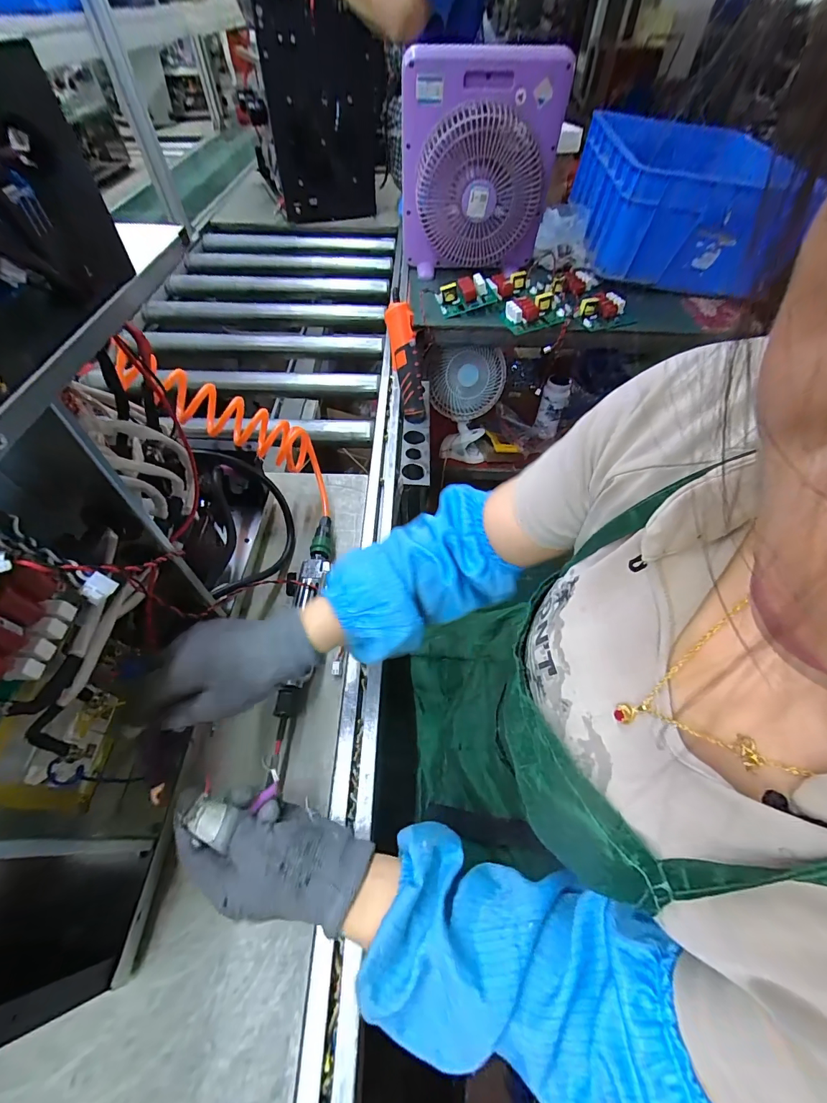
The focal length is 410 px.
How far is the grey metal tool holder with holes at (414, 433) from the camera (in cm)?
75.1
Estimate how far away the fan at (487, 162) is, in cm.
87.4
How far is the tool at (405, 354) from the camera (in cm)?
71.3
